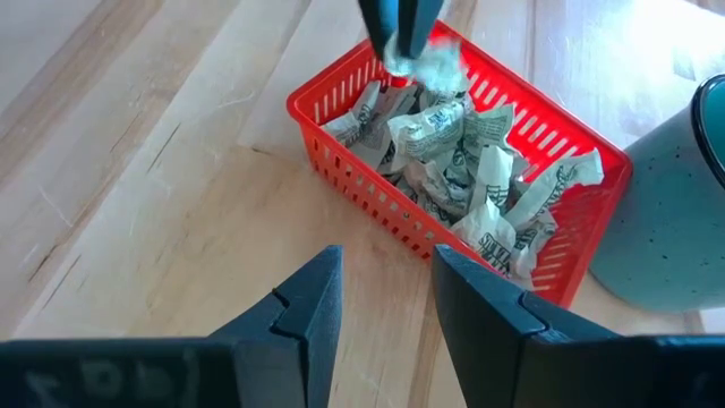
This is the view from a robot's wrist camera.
Q1. How far apart are the bin at (x=339, y=170) and the point at (x=426, y=180) in real space, point to point?
A1. 4.2 cm

